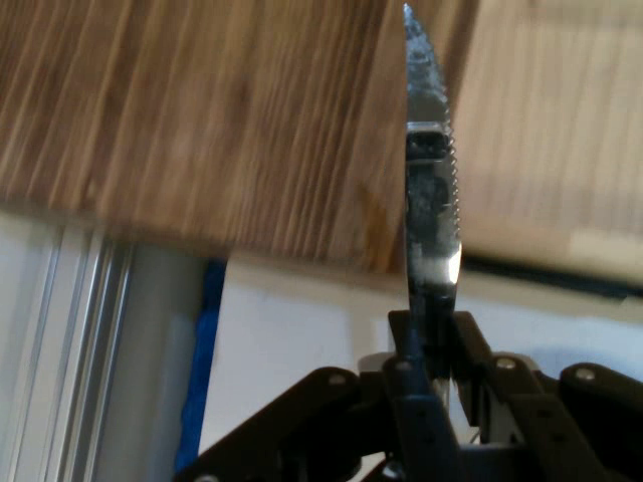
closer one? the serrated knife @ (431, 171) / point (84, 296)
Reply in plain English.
Between the serrated knife @ (431, 171) and point (84, 296), the one more in the foreground is the serrated knife @ (431, 171).

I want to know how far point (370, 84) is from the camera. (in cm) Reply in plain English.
Looking through the camera, point (370, 84) is about 35.0 centimeters away.

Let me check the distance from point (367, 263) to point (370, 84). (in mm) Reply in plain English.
The distance separating point (367, 263) and point (370, 84) is roughly 103 millimeters.

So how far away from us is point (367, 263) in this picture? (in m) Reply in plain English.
The range from the camera to point (367, 263) is 0.335 meters.

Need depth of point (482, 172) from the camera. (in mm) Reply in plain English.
Along the camera's viewing axis, point (482, 172) is 418 millimeters out.

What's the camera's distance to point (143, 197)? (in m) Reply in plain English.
The estimated depth of point (143, 197) from the camera is 0.379 meters.

